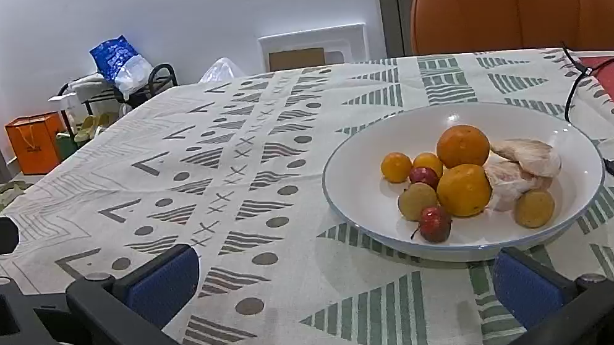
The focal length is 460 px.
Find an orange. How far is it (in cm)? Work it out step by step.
Pixel: (462, 189)
Opposite edges: (439, 201), (488, 181)
Size in pixels = √((488 - 439)² + (201 - 181)²) = 53 px
True size ≈ 3.7 cm
Distance from the camera = focal length × true size / size in pixels = 460 × 3.7 / 53 = 32.1 cm
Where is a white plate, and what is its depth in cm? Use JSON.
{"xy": [356, 189], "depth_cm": 34.9}
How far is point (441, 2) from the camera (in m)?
0.849
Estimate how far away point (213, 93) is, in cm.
69.8
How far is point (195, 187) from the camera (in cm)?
43.3
